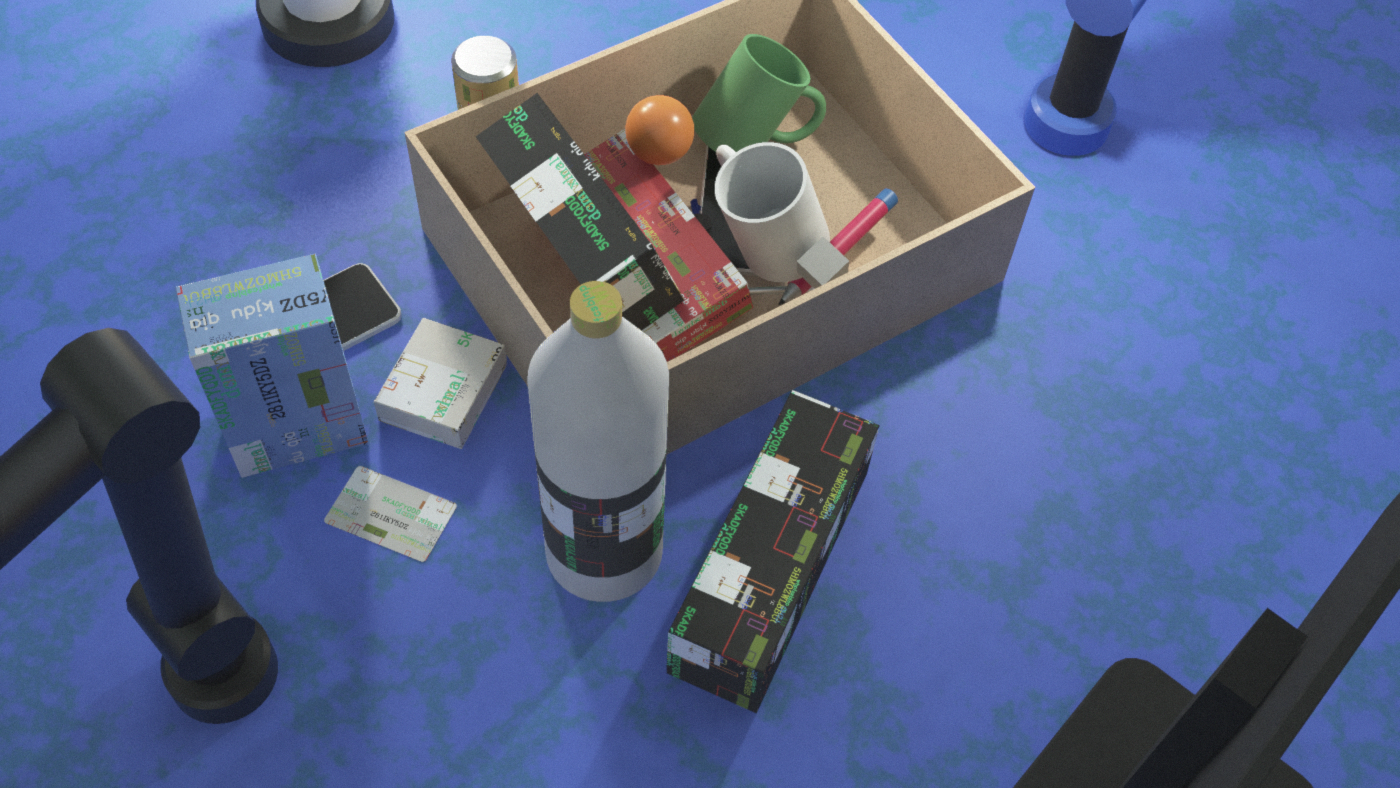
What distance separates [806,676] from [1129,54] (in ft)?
2.363

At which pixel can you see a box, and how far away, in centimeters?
[579,210], 113.3 centimeters

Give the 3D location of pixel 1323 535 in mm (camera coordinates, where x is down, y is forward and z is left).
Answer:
(109, 1162, -481)

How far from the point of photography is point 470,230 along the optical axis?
114.6 cm

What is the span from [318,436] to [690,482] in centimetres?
28.5

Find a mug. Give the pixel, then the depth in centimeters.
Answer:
[765,194], 123.5 centimeters

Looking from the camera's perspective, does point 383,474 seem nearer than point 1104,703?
No

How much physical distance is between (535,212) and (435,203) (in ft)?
0.362

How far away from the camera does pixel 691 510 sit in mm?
1153

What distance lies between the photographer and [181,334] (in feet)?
4.015

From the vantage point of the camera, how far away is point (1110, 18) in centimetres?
123.1

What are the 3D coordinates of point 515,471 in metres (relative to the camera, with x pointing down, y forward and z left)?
(0.060, 1.166, 0.143)

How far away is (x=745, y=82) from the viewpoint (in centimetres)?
126.0

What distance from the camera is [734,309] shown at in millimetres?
1213

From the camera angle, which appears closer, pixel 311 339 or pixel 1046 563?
pixel 311 339

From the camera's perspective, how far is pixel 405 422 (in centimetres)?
117.1

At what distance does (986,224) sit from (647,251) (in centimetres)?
27.8

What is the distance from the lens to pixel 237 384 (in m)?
1.058

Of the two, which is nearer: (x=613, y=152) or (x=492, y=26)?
(x=613, y=152)
